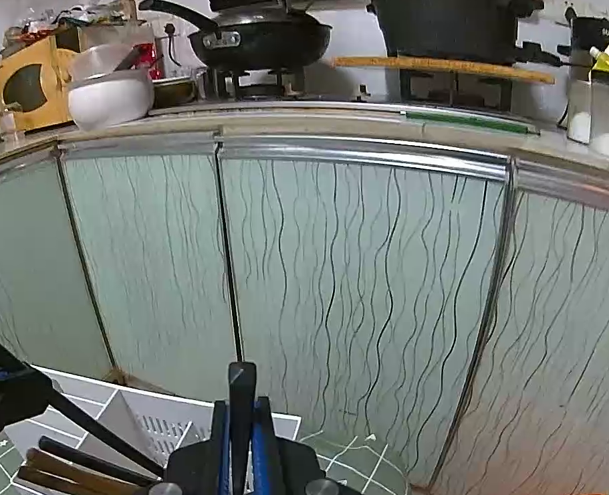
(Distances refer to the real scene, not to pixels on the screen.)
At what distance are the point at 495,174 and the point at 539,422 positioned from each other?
395mm

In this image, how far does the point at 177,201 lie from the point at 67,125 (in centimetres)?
59.8

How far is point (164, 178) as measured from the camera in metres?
0.712

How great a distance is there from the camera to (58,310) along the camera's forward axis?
34.05 inches

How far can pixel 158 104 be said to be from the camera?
33.67 inches

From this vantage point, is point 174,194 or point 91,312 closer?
point 174,194

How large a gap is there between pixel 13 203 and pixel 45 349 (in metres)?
0.368

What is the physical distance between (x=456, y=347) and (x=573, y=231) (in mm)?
254

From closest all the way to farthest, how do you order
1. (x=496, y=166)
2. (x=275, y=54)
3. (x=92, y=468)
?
(x=92, y=468), (x=496, y=166), (x=275, y=54)

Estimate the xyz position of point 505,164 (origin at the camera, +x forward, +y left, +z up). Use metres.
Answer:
(0.474, -0.257, 0.113)

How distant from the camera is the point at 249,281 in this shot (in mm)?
724

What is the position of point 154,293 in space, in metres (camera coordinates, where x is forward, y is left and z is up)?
(0.847, 0.323, -0.095)

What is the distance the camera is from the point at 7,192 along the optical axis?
27.59 inches

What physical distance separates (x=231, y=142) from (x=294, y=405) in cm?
52.2

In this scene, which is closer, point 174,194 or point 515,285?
point 515,285

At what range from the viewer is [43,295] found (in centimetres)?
81.8

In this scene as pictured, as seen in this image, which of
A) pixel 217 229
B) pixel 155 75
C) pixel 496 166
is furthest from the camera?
pixel 155 75

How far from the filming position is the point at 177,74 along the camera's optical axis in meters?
1.008

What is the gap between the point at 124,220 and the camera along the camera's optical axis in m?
0.798

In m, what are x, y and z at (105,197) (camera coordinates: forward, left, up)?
(0.796, 0.413, 0.117)

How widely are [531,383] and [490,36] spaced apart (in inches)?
22.56

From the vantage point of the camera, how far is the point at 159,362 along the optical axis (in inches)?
37.51

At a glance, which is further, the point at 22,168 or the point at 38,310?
the point at 38,310
